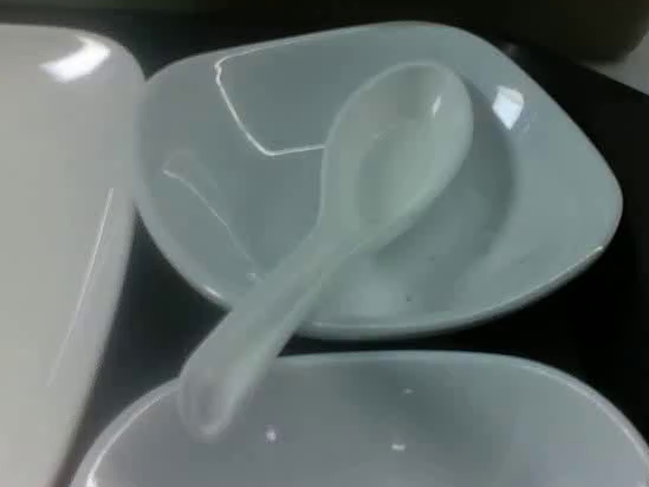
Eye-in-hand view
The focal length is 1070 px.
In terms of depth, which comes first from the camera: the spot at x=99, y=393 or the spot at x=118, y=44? spot at x=99, y=393
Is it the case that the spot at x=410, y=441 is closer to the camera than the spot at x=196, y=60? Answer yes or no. yes
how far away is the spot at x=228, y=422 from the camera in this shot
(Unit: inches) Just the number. 10.2
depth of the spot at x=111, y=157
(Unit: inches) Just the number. 13.0
